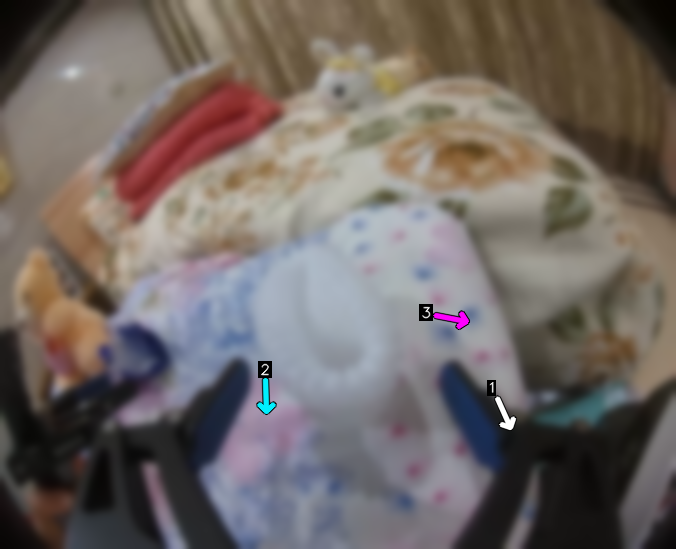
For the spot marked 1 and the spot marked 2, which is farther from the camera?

The spot marked 2 lies farther out.

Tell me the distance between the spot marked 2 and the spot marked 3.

Estimated: 12.4cm.

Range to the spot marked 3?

13.1cm, roughly.

